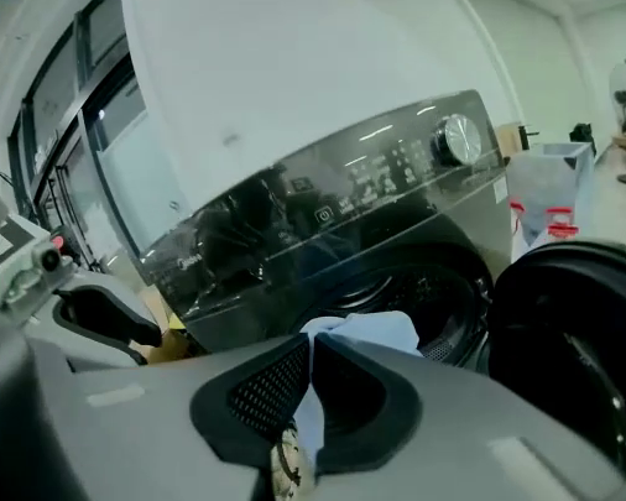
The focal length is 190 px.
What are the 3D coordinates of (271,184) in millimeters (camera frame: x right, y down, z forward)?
(-45, -71, 194)

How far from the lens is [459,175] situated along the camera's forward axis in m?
0.195

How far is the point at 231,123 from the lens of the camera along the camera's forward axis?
17.4 centimetres

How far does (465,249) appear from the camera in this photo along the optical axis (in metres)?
0.237

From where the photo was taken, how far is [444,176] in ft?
0.641

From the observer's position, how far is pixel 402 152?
186 mm

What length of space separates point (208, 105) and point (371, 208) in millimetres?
226

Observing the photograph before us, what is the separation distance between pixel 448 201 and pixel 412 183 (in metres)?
0.061

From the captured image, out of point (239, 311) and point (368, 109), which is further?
point (239, 311)

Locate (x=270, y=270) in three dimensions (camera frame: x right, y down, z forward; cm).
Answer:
(-5.3, 2.5, 22.8)

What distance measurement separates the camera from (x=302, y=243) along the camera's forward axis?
0.706ft

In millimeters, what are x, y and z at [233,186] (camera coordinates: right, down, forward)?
(-90, -72, 195)

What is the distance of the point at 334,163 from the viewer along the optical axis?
18.9 cm

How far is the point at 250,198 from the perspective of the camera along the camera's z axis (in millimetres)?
199

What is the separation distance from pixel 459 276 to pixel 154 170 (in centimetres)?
47.8

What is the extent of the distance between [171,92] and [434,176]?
349mm

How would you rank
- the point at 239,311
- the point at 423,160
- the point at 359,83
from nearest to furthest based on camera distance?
the point at 359,83 → the point at 423,160 → the point at 239,311

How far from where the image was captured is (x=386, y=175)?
7.61 inches

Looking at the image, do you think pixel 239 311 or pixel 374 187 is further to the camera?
pixel 239 311

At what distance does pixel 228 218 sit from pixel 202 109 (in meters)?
0.136

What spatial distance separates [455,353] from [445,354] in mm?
24

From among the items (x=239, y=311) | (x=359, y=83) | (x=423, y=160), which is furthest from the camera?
(x=239, y=311)

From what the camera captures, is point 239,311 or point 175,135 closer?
point 175,135
